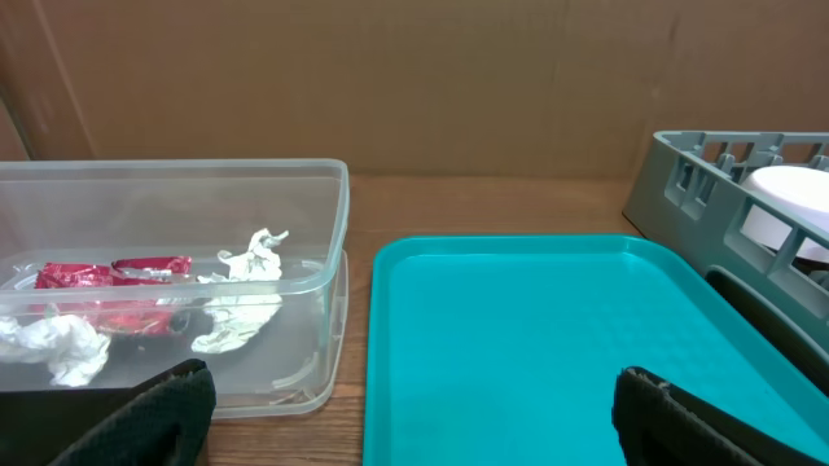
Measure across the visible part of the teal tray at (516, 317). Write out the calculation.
True span ~ 30.3 cm
Edges: (370, 351), (774, 348)
Span in the image = sqrt((774 - 370)**2 + (351 - 348)**2) = 404 px
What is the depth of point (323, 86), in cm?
56.3
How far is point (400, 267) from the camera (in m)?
0.42
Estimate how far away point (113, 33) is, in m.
0.53
